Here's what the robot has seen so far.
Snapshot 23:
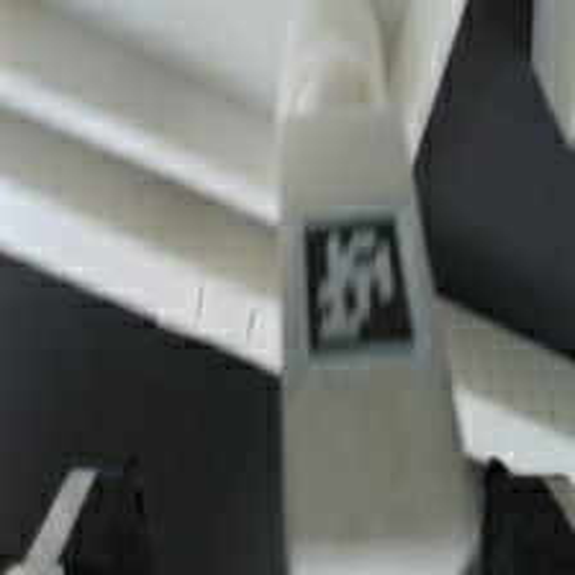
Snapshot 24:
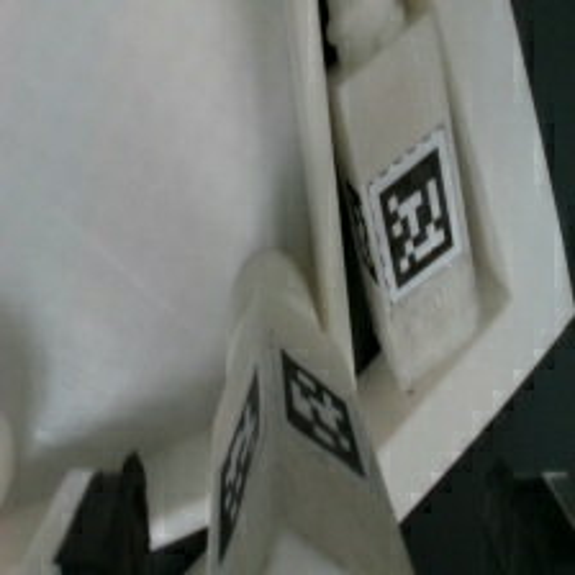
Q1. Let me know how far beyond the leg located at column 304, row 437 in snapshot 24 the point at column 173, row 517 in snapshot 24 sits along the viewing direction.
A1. It's 6.1 centimetres farther away.

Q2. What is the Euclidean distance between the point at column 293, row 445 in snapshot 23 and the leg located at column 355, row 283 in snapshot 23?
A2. Just about 2.3 centimetres.

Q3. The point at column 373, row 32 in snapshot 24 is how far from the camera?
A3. 12.0 centimetres.

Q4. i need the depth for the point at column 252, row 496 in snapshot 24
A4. 7.6 centimetres, roughly.

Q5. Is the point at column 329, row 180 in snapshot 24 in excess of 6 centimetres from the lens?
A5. yep

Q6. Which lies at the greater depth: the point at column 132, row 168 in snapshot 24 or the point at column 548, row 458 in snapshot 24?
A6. The farther one is the point at column 548, row 458 in snapshot 24.

